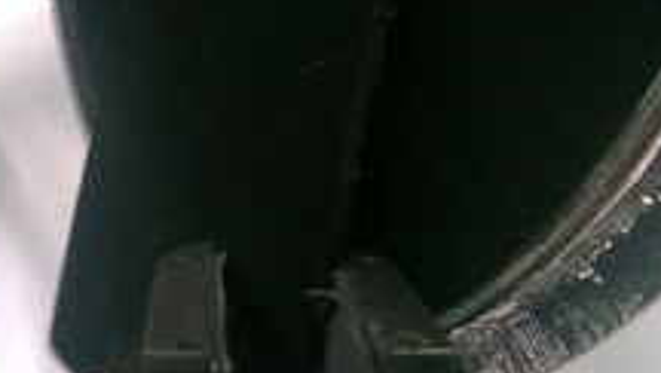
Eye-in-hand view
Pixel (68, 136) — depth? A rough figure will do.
Its depth is about 23 centimeters.
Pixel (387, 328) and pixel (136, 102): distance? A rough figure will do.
Somewhere around 8 centimeters.
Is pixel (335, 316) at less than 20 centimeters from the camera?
yes
